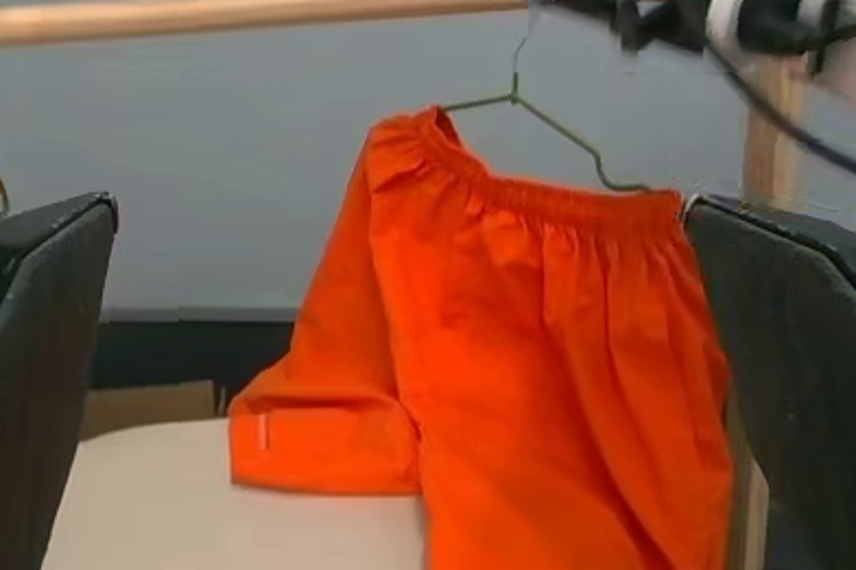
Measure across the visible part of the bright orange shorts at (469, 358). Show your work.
Physical size ≈ 34.2 cm
Edge pixels: (306, 296), (728, 458)
Apparent size = √((728 - 306)² + (458 - 296)²) = 452 px
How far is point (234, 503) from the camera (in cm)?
56.5
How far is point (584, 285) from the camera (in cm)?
57.3
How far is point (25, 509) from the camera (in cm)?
7.5
